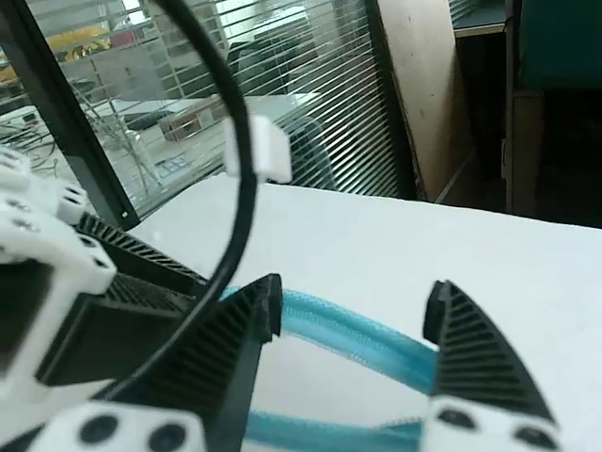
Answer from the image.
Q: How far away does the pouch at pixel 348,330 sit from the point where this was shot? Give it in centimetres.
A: 14.6 cm
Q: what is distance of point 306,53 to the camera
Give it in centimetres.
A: 110.3 cm
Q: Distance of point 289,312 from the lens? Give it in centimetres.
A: 14.9 cm
